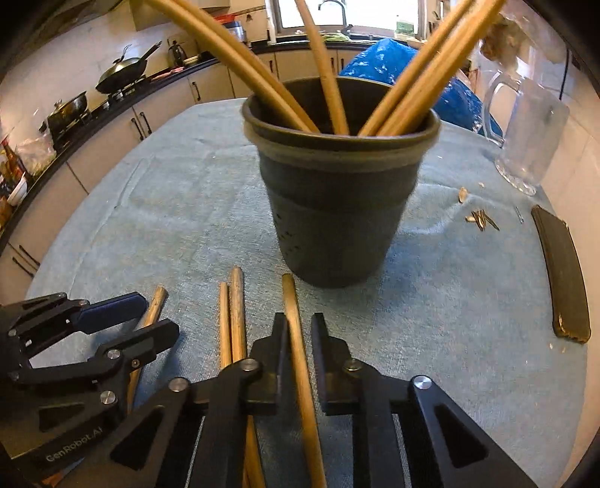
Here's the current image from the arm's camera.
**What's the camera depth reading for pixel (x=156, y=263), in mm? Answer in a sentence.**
The distance between the lens and pixel (x=156, y=263) is 164 millimetres.

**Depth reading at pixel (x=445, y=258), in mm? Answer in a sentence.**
Along the camera's viewing axis, pixel (x=445, y=258) is 144 millimetres out.

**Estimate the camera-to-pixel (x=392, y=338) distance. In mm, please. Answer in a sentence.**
The distance between the lens and pixel (x=392, y=338) is 120 millimetres.

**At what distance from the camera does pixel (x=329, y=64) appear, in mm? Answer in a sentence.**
From the viewpoint of this photo, pixel (x=329, y=64) is 88 millimetres away.

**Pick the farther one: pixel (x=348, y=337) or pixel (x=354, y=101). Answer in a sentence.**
Comparing pixel (x=354, y=101) and pixel (x=348, y=337), the more distant object is pixel (x=348, y=337).

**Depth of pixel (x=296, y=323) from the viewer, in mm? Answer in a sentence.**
The z-distance from the camera to pixel (x=296, y=323) is 127 millimetres.

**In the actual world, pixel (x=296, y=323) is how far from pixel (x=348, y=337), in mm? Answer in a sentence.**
Measured point to point, pixel (x=296, y=323) and pixel (x=348, y=337) are 31 millimetres apart.

